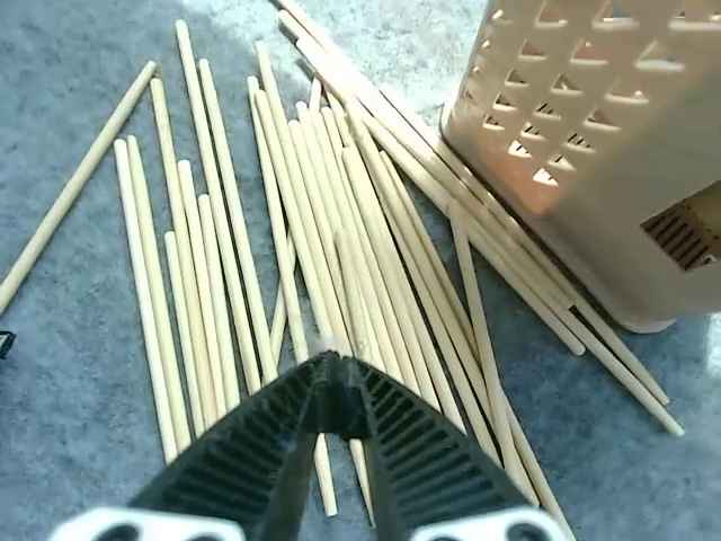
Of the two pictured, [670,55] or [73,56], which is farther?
[73,56]

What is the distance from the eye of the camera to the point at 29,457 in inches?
7.97

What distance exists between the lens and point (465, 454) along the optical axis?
0.300 ft

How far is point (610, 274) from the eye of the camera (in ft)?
0.70

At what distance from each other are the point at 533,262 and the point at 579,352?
1.72 inches

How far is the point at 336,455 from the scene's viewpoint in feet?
0.69

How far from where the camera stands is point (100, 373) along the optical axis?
212 mm

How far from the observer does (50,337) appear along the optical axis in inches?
8.42

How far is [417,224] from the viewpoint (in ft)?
0.76

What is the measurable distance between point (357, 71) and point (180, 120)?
0.287 feet

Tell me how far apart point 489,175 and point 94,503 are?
0.704ft

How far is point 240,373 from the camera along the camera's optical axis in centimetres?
21.6

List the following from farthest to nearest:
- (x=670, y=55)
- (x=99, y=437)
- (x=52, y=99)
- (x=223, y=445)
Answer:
(x=52, y=99) > (x=99, y=437) > (x=670, y=55) > (x=223, y=445)

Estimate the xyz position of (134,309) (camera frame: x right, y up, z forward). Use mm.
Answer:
(-102, -16, 218)

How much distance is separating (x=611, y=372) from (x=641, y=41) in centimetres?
14.4

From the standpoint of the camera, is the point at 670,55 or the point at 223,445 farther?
the point at 670,55

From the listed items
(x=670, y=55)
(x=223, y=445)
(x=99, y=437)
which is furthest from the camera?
(x=99, y=437)

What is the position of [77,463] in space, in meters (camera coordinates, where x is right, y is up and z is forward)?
(-0.118, -0.077, 0.203)

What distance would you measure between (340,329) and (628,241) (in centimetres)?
11.9

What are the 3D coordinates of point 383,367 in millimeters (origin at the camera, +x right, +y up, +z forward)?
(4, -41, 217)

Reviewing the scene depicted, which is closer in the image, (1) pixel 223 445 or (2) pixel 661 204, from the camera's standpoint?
(1) pixel 223 445

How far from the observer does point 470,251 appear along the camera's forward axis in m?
0.23

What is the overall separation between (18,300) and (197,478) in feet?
0.59
